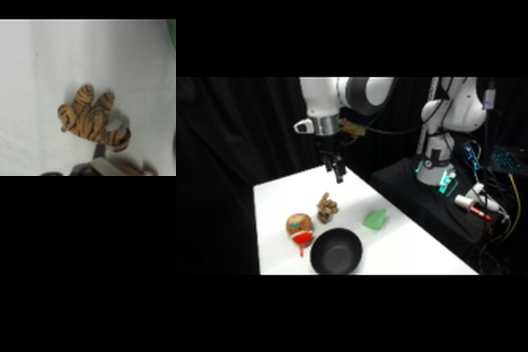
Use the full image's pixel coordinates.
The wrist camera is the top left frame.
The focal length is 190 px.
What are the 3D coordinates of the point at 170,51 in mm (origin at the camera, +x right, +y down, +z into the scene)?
(150, -66, 350)

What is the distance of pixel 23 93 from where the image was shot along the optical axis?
1.327 feet

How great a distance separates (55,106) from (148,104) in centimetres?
18.3

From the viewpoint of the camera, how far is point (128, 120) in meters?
0.374

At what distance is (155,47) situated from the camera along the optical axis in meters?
0.354

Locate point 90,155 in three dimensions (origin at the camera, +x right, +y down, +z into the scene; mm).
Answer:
(4, 142, 394)

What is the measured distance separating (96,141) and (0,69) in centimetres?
22.7

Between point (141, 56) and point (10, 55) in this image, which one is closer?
point (141, 56)

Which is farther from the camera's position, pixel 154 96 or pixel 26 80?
pixel 26 80

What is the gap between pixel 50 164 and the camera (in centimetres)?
41.1

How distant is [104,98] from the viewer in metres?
0.356

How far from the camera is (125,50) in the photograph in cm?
36.4

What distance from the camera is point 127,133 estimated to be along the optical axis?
32.9 cm

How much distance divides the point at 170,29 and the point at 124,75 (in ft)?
0.370

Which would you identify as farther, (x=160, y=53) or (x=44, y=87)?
(x=44, y=87)

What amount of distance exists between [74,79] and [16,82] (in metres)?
0.111

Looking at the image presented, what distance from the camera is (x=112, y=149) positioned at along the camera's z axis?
32.9 centimetres
